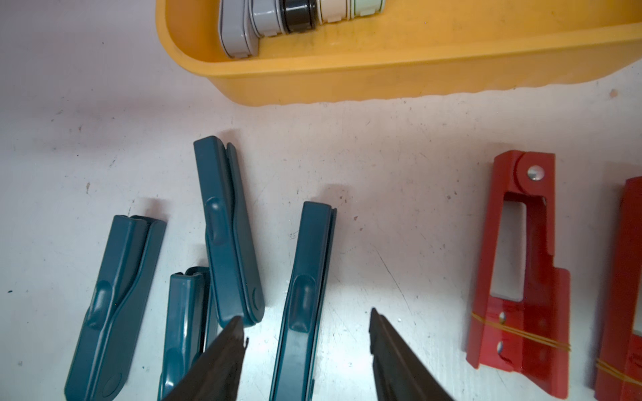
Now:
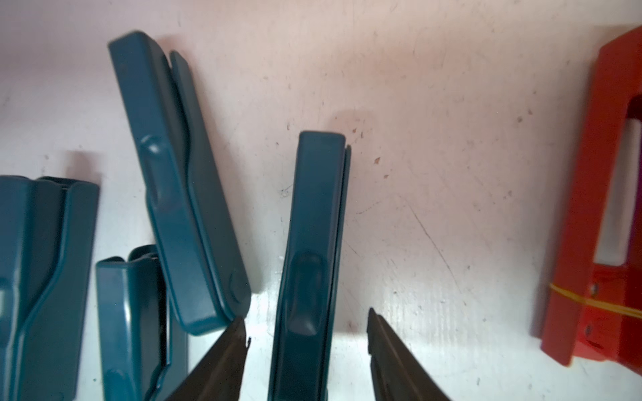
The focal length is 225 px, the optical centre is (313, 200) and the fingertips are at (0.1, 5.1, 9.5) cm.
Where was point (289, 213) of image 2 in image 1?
[294, 250]
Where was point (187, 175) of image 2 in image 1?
[232, 224]
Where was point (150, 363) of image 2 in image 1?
[194, 349]
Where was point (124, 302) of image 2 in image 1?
[186, 302]
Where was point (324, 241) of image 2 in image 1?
[315, 271]
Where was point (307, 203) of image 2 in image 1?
[306, 246]
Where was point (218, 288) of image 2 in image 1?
[246, 297]
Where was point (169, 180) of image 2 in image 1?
[222, 226]
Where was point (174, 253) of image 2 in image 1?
[220, 272]
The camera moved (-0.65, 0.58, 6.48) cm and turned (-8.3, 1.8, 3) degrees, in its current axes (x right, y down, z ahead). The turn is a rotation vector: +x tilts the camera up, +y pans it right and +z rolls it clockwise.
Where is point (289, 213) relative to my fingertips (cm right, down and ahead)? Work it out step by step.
Same point in image 1: (294, 250)
Lens distortion: small
Without the rotation = (294, 250) rotated by (8.3, -1.8, -3) degrees = (289, 218)
Shift in y = 218 - 213 = 5 px, too small to triangulate
Depth ≈ 13.4 cm
Right of the camera = (x - centre x) · depth / focal length = (289 - 313) · 13.4 / 225 = -1.4 cm
Down from the camera = (y - centre y) · depth / focal length = (213 - 200) · 13.4 / 225 = 0.8 cm
Offset = (right, down, depth) - fingertips = (-1.4, 0.8, 13.4) - (0.1, 5.1, 9.5) = (-1.5, -4.3, 3.9) cm
Is that point where the fingertips would close? no
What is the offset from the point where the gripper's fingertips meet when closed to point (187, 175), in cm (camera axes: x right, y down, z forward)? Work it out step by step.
Same point in image 1: (232, 224)
Lens distortion: small
Without the rotation = (232, 224) rotated by (8.3, -1.8, -3) degrees = (225, 196)
Shift in x = 225 - 187 = 38 px
Pixels from centre = 225 - 313 = -88 px
Depth = (focal length · move right - pixels from centre · move ahead) / shift = (225 · (-0.65) - (-88) · 6.48) / 38 = (-146.25 - (-570.24)) / 38 = 423.99 / 38 = 11.2 cm
Right of the camera ≈ -6.2 cm
Down from the camera ≈ -1.1 cm
Offset = (right, down, depth) - fingertips = (-6.2, -1.1, 11.2) - (0.1, 5.1, 9.5) = (-6.3, -6.2, 1.7) cm
Is that point where the fingertips would close? no
